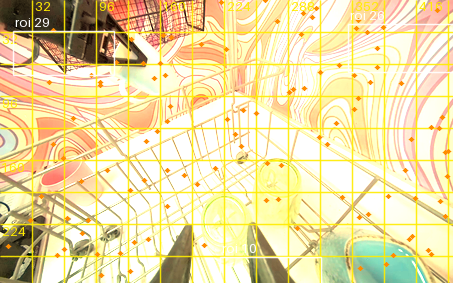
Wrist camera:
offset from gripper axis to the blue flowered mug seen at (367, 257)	121 millimeters right; 46 millimeters down
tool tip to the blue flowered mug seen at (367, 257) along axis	10 millimeters
